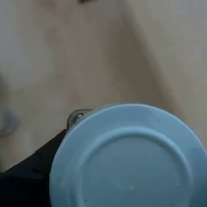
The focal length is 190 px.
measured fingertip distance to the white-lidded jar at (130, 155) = 0.053m.
